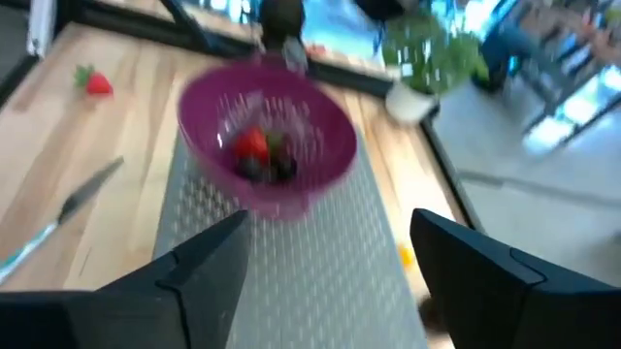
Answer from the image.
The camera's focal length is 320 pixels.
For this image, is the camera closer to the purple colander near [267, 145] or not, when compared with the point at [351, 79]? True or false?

true

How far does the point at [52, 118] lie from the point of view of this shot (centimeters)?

42.2 cm from the camera.

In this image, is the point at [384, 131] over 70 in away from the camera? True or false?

false

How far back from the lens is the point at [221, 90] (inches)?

The camera is 11.0 in from the point at [221, 90].

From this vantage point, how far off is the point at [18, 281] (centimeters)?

I'd estimate 29.9 cm.

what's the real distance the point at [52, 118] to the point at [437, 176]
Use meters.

Around 0.648 m.

